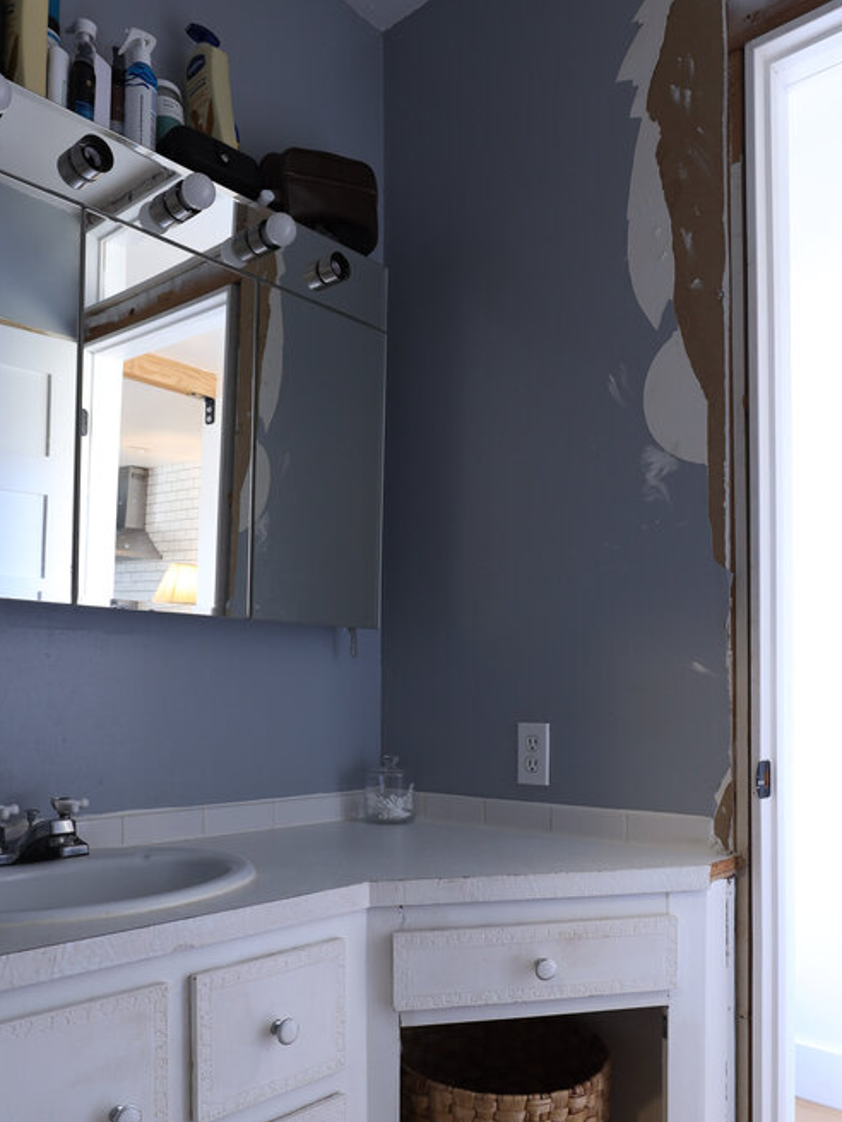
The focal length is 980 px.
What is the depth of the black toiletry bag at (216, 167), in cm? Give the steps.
Edge pixels: (160, 136), (265, 188)
Actual size ≈ 19.7 cm
Size in the image = √((265 − 160)² + (188 − 136)²) = 117 px
Distance = focal length × actual size ÷ size in the image = 980 × 19.7 ÷ 117 = 165.0 cm
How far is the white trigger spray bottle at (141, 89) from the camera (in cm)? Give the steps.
Edge pixels: (137, 30), (140, 147)
Actual size ≈ 18.5 cm
Size in the image = √((140 − 137)² + (147 − 30)²) = 117 px
Distance = focal length × actual size ÷ size in the image = 980 × 18.5 ÷ 117 = 155.0 cm
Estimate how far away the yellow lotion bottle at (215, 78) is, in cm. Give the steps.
Edge pixels: (199, 24), (215, 140)
Actual size ≈ 20.2 cm
Size in the image = √((215 − 199)² + (140 − 24)²) = 117 px
Distance = focal length × actual size ÷ size in the image = 980 × 20.2 ÷ 117 = 169.2 cm
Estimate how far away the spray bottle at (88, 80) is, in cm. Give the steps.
Edge pixels: (88, 20), (88, 119)
Actual size ≈ 15.2 cm
Size in the image = 119 − 20 = 99 px
Distance = focal length × actual size ÷ size in the image = 980 × 15.2 ÷ 99 = 150.5 cm
